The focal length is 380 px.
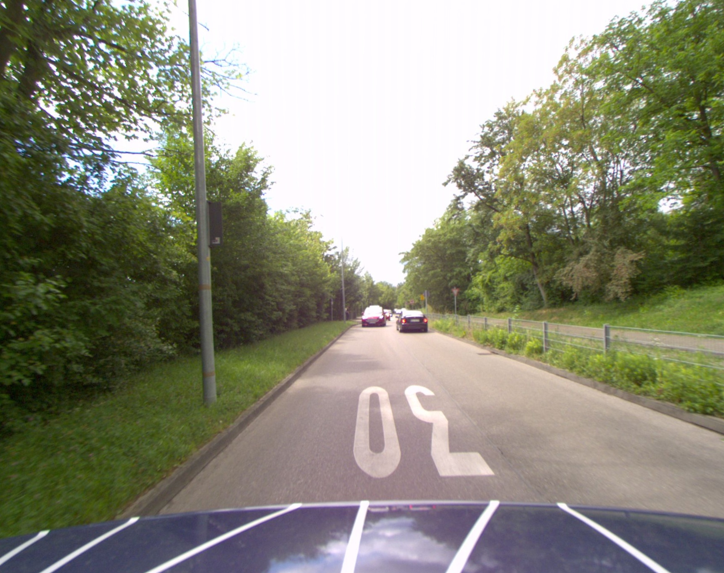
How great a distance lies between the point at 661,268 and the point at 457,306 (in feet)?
76.5

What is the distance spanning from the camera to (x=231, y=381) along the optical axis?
24.0 feet

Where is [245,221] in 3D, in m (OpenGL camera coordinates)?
(-3.34, 1.85, -11.19)

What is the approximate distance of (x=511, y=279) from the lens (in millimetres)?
31230

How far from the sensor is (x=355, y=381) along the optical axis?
28.1 feet

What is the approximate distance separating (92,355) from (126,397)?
158 centimetres

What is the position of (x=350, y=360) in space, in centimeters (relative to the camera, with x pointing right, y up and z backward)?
(-37, -235, -1189)

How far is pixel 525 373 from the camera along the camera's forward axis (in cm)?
910

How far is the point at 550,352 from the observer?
9.42 meters

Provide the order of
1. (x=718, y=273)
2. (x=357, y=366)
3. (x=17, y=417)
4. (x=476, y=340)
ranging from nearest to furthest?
(x=17, y=417) < (x=357, y=366) < (x=476, y=340) < (x=718, y=273)

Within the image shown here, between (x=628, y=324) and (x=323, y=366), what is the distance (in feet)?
45.9

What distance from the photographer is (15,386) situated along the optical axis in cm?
364

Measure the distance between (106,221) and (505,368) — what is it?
9.04 m

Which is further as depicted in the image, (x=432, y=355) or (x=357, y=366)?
(x=432, y=355)

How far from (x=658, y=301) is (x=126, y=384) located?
21.8 meters

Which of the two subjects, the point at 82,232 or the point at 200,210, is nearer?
the point at 82,232

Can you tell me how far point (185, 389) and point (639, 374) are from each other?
7523 millimetres

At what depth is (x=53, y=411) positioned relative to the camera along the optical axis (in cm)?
483

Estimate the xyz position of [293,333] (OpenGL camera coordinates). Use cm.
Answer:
(-362, -249, -2015)

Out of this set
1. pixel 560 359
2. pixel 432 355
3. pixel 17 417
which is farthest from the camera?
pixel 432 355

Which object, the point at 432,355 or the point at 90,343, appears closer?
the point at 90,343

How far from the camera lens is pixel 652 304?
1805 cm

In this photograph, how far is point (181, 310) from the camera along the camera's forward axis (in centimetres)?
949
